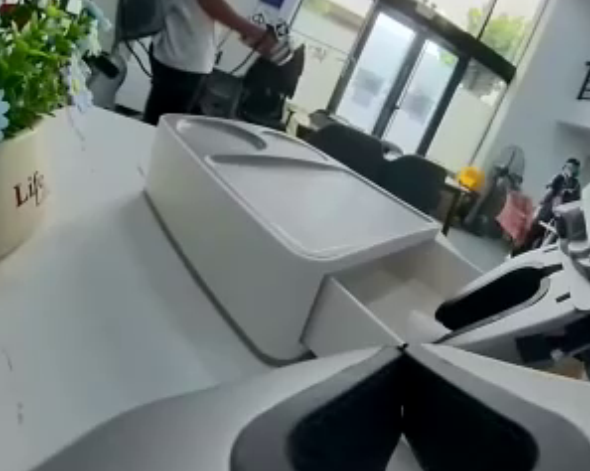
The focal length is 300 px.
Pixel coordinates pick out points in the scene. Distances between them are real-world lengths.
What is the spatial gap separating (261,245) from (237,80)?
3.843 metres

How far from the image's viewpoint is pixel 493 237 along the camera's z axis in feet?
13.385

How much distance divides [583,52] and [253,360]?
622.7 centimetres

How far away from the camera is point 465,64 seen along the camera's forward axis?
351.5cm

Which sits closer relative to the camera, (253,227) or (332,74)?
(253,227)

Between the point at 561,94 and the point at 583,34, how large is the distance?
1.223 metres

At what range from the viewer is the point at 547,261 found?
6.12 inches

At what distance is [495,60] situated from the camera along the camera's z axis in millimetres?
3394

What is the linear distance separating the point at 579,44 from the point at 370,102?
389.4 cm

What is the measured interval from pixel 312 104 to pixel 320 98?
5.34 inches

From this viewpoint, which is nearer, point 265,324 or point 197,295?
point 265,324

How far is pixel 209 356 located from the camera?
7.88 inches

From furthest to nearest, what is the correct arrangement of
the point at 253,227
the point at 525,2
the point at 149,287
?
1. the point at 525,2
2. the point at 149,287
3. the point at 253,227

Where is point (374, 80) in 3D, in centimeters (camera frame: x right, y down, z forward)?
(100.0, -216.2, 374.3)

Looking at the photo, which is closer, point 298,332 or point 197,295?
point 298,332

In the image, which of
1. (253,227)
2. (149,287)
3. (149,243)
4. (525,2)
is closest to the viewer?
(253,227)

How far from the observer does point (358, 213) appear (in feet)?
0.831

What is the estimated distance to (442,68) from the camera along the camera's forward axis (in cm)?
359.0

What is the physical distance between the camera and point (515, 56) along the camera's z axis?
3329 millimetres

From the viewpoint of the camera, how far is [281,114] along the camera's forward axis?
3.471m

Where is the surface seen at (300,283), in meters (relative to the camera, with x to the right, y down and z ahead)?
(0.003, 0.027, 0.172)

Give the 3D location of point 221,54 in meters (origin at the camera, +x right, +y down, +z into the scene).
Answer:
(-1.027, -2.157, 3.460)

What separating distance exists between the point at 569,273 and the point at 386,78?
436.3cm
